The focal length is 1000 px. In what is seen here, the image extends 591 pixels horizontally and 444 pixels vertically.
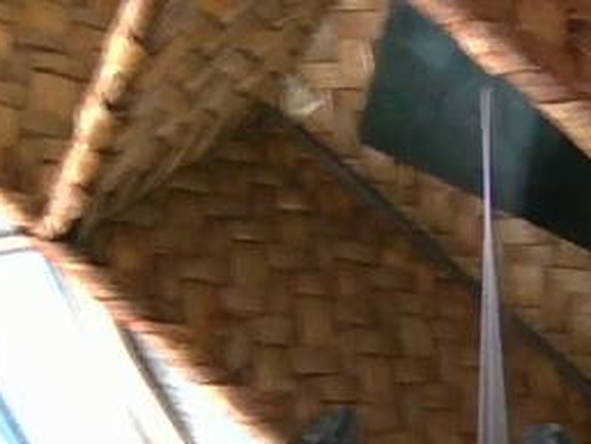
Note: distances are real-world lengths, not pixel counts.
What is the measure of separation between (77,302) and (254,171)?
11.9cm

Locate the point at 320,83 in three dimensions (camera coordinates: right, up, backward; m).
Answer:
(0.007, 0.032, -0.240)

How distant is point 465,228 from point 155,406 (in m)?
0.14

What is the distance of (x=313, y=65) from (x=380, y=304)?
59mm

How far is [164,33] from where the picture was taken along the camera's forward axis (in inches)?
6.66

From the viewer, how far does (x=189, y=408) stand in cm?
33.4

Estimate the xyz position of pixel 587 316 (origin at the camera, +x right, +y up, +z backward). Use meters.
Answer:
(0.070, -0.022, -0.229)

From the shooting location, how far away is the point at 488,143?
22.1 centimetres

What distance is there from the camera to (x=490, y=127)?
21.8 cm

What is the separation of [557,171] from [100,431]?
0.669 feet

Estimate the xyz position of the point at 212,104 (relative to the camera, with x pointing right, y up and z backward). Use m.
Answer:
(-0.016, 0.024, -0.214)

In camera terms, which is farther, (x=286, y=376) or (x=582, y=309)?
(x=582, y=309)

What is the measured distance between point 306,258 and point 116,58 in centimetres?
7.8

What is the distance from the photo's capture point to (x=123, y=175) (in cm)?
19.9

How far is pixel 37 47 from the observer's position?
231 mm

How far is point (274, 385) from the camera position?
0.20 m

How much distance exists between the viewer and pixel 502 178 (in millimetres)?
222

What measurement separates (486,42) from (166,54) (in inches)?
2.66

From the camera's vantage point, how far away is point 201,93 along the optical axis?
0.20m
